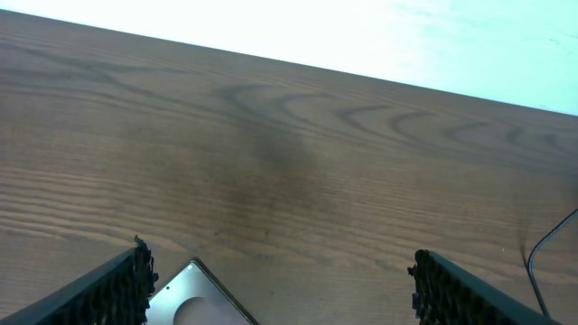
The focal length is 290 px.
**Along the gripper's forward direction, how far do the fingertips have left to the phone seen at x=195, y=293? No need to be exact.**
155 mm

**State the lateral offset of the phone seen at x=195, y=293 with respect to the gripper tips. No need to be exact.**
Left 106 mm

**vertical offset of the phone seen at x=195, y=293 from the tool axis in the gripper's own frame? No need to be exact.**
Down 200 mm

